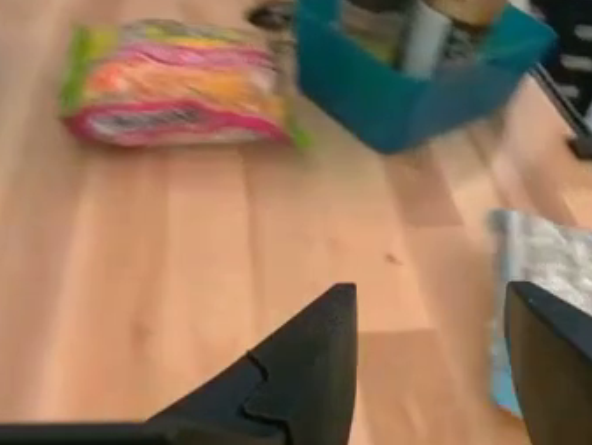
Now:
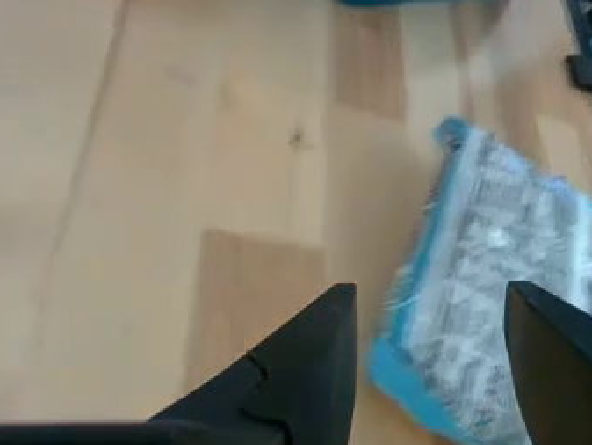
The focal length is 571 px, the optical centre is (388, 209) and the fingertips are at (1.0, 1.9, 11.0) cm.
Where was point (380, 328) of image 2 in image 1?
[492, 368]
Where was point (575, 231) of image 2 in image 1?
out of view
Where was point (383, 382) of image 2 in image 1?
[507, 404]
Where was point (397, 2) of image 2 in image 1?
[426, 141]
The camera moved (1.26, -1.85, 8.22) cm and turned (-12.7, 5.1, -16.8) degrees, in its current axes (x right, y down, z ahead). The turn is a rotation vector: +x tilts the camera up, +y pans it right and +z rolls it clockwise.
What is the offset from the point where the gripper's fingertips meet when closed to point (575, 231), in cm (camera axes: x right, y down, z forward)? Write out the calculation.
Match in image 1: out of view, so can't triangulate
Depth ≈ 23.3 cm
Right of the camera = (x - centre x) × depth / focal length = (575 - 388) × 23.3 / 571 = 7.6 cm
Down from the camera = (y - centre y) × depth / focal length = (231 - 209) × 23.3 / 571 = 0.9 cm
From the fingertips = (right, down, depth) - fingertips = (7.6, 0.9, 23.3) - (1.0, 1.9, 11.0) = (6.6, -1.0, 12.3) cm
Between the fingers? no
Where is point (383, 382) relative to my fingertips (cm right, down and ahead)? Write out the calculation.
Match in image 1: (507, 404)
Lens distortion: small
Corrected for the turn = (507, 404) rotated by (12.7, -5.1, 16.8) degrees = (411, 288)
Disparity in y = 288 - 382 = -94 px
Pixels from centre = 288 - 209 = 79 px
Depth = (focal length × move down - pixels from centre × move ahead) / disparity = (571 × (-1.85) - 79 × 8.22) / (-94) = (-1056.35 - 649.38) / (-94) = -1705.73 / (-94) = 18.1 cm
Right of the camera = (x - centre x) × depth / focal length = (383 - 388) × 18.1 / 571 = -0.2 cm
Down from the camera = (y - centre y) × depth / focal length = (382 - 209) × 18.1 / 571 = 5.5 cm
From the fingertips = (right, down, depth) - fingertips = (-0.2, 5.5, 18.1) - (1.0, 1.9, 11.0) = (-1.2, 3.6, 7.1) cm
Between the fingers? no
